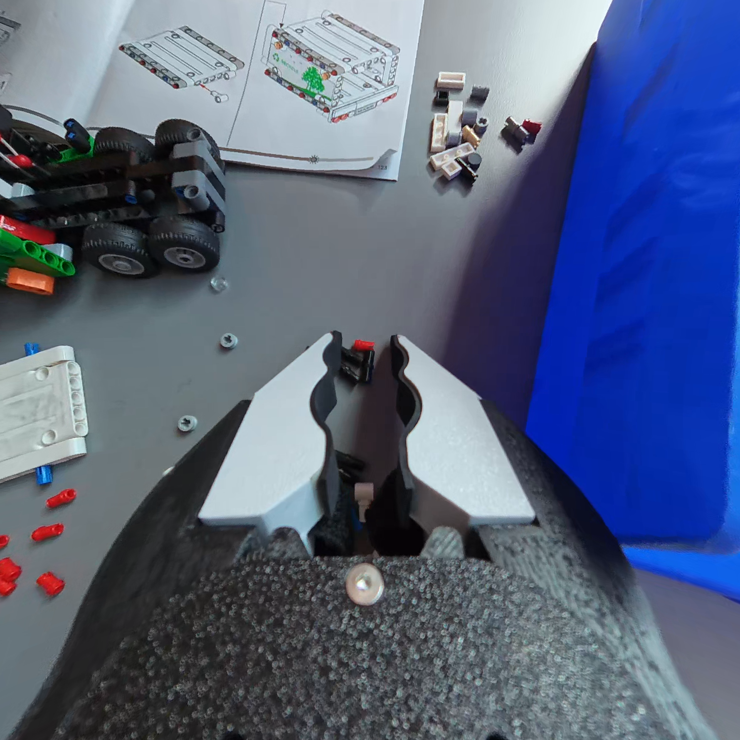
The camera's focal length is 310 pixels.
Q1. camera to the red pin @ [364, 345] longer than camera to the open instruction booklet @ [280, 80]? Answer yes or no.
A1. No.

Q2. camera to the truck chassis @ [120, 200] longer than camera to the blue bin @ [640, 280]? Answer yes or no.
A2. Yes.

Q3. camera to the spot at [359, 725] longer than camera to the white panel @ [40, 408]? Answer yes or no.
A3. No.

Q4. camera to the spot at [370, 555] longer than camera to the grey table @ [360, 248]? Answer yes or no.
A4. No.

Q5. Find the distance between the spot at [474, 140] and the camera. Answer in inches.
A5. 7

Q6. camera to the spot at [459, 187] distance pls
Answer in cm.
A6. 17

